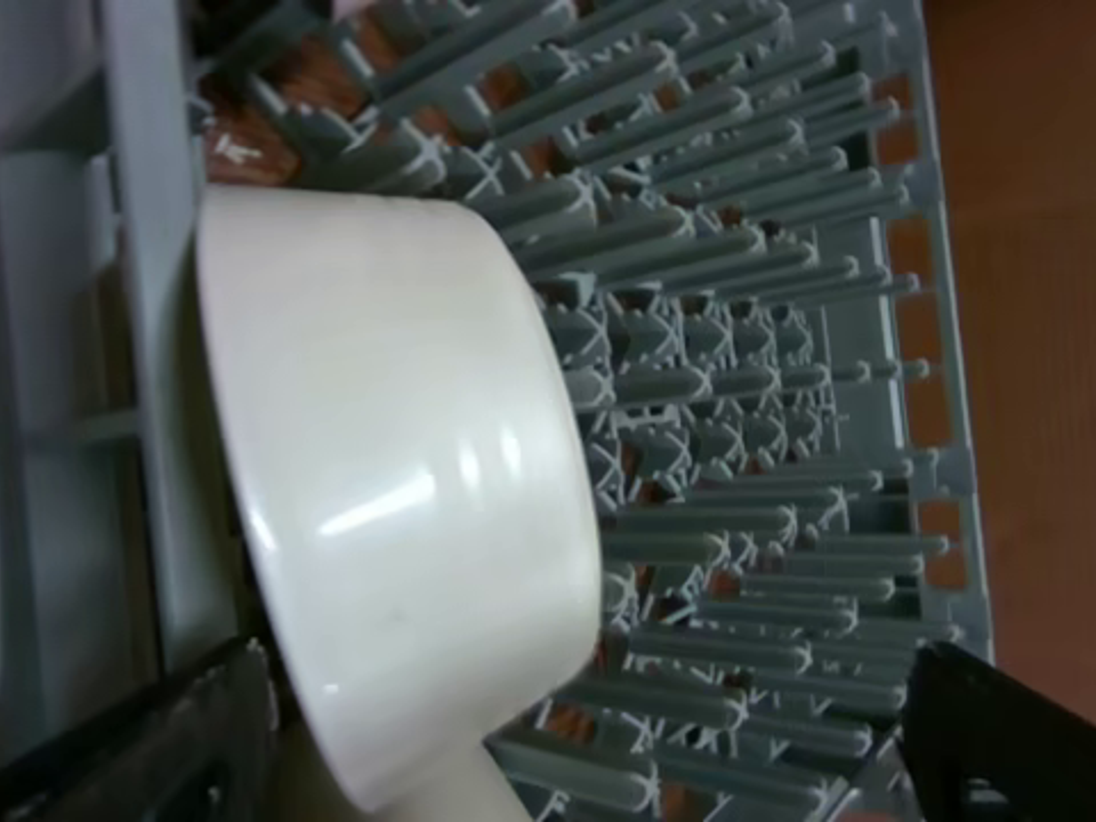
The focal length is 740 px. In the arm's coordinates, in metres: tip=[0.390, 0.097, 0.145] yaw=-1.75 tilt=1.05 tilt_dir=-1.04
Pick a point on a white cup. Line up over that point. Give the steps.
White cup: at (412, 480)
Spot straight below the gripper: (461, 660)
Offset right in the image ≈ -0.011 m
Offset up in the image ≈ 0.026 m
Image right, in the arm's axes = (cos(yaw), sin(yaw)) = (cos(-1.75), sin(-1.75)) = (-0.178, -0.984)
Image up, in the arm's axes = (-sin(yaw), cos(yaw)) = (0.984, -0.178)
Move = offset right × image right + offset up × image up = -0.011 × (-0.178, -0.984) + 0.026 × (0.984, -0.178) = (0.028, 0.006) m
Goal = tip + move = (0.390, 0.097) + (0.028, 0.006) = (0.418, 0.103) m
Distance to move = √(0.028² + 0.006²) = 0.029 m
Lined up before moving (within 0.02 m)? 0.029 ≥ 0.02, so no
